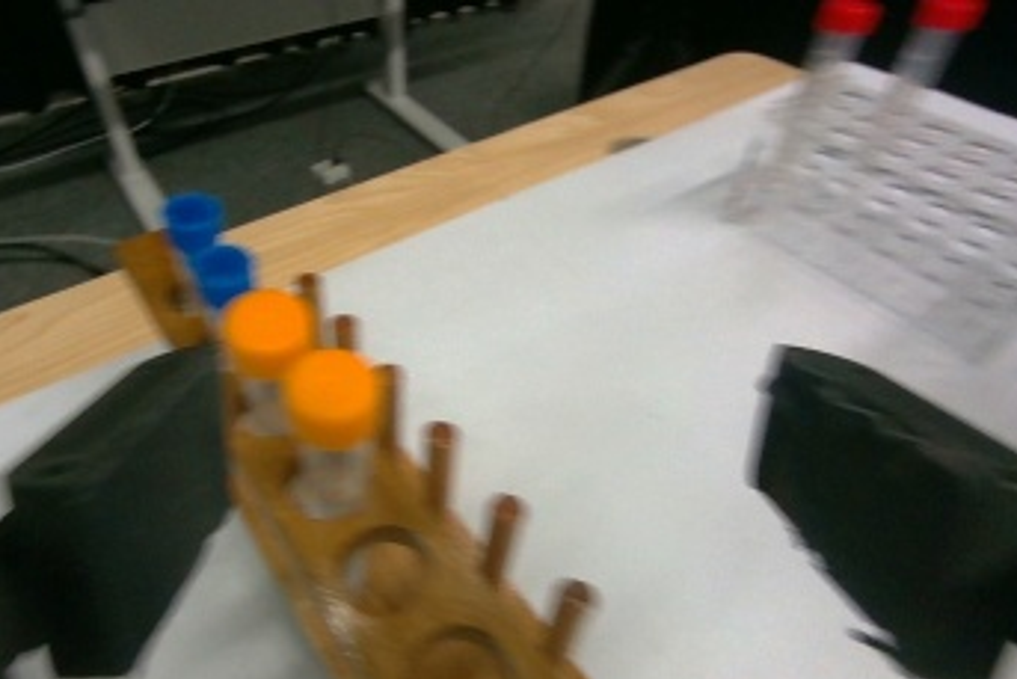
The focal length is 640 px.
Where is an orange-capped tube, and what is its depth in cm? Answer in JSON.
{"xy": [330, 381], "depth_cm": 13.6}
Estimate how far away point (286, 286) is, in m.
0.38
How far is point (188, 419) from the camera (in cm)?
7.9
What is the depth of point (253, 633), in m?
0.21
